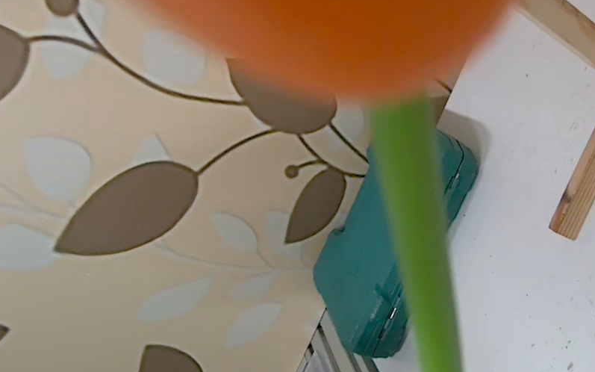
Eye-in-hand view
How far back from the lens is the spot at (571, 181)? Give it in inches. About 14.3 in.
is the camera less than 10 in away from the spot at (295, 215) no
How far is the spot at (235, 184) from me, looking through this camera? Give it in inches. Somewhere near 26.1 in.
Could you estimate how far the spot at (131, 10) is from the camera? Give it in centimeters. 58.1 cm.
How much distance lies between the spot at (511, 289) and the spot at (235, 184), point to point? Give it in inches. Best guess: 14.4 in.
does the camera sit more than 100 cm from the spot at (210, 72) no
